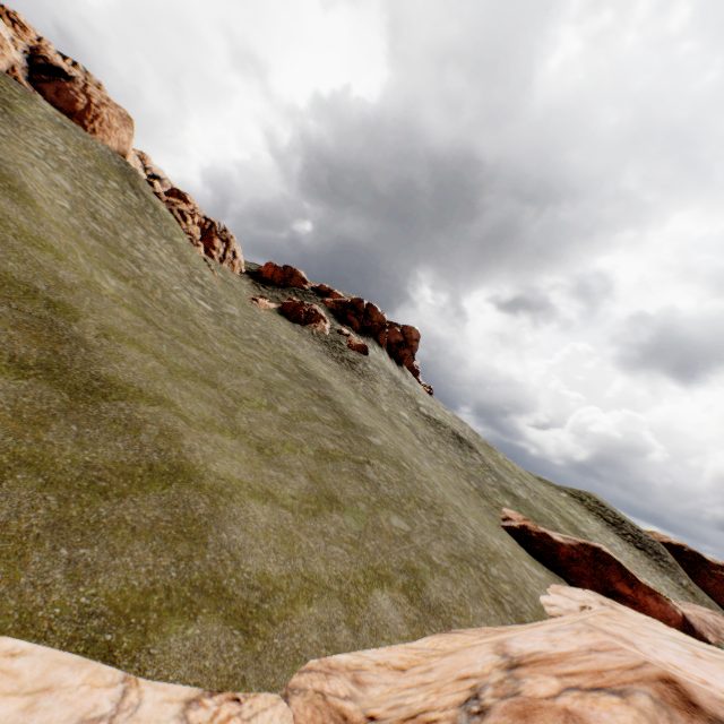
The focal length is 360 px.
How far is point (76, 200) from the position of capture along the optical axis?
66.6 ft

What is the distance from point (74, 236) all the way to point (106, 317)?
614 cm

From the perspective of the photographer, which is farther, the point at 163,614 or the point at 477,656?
the point at 477,656

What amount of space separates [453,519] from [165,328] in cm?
1670

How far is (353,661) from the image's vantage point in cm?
750

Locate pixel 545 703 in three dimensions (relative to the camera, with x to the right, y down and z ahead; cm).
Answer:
(235, 436, 463)

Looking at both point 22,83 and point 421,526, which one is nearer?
point 421,526

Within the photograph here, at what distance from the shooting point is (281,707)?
19.8 ft

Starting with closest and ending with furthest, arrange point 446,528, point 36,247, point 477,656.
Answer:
point 477,656
point 36,247
point 446,528

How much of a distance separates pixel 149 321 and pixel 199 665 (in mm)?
13718

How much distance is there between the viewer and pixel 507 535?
25109 millimetres

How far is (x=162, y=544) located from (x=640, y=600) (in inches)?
1260

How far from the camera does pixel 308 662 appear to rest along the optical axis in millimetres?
7250

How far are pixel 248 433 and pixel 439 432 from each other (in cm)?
2785

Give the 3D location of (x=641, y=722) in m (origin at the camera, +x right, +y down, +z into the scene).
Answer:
(3.06, 3.94, 3.96)

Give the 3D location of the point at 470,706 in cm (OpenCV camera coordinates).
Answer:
(153, 489, 514)

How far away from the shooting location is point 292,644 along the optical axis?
737 centimetres

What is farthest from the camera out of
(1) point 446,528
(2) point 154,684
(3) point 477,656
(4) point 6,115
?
(4) point 6,115

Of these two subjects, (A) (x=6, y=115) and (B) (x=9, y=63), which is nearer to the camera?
(A) (x=6, y=115)

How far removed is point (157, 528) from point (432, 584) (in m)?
9.23

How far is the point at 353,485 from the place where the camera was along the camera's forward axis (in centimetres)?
1550

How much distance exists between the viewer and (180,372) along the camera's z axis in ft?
46.2

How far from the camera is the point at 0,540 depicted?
5.88m
